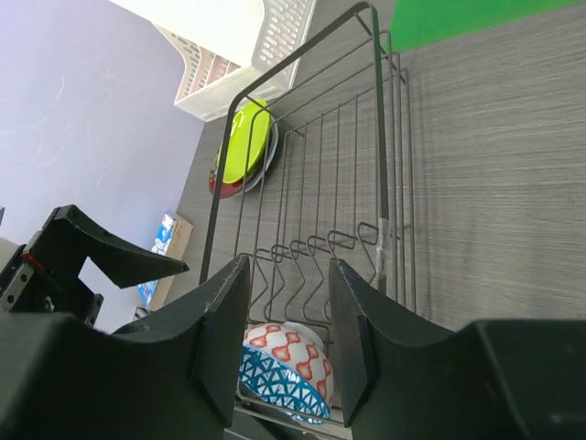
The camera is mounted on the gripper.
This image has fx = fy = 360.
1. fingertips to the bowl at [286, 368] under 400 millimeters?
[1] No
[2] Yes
2
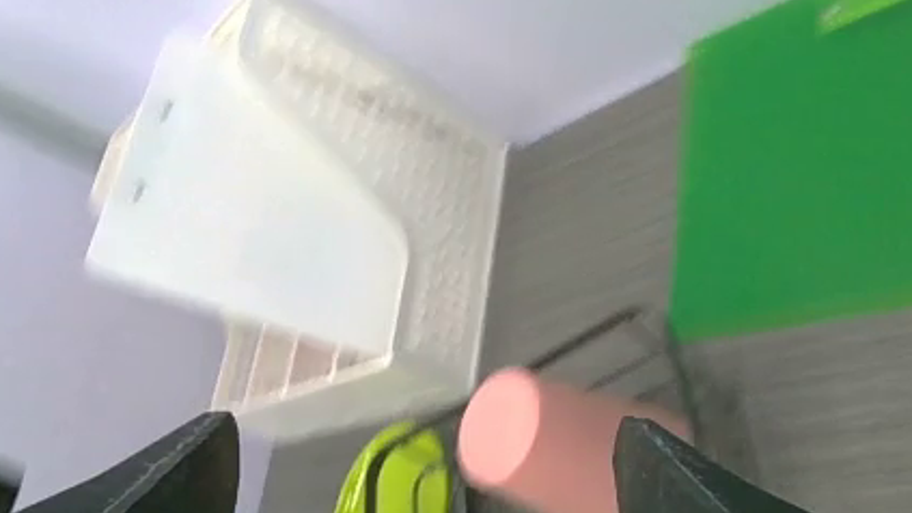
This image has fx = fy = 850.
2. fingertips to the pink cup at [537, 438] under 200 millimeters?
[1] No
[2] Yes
1
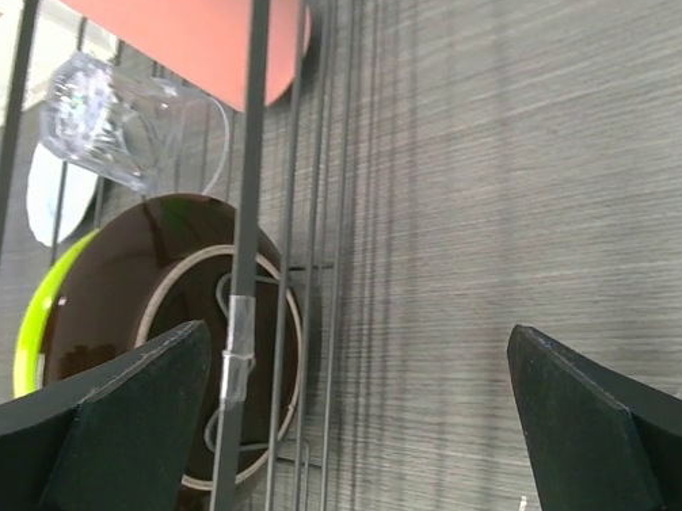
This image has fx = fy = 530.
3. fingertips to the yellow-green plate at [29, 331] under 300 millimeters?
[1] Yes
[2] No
1
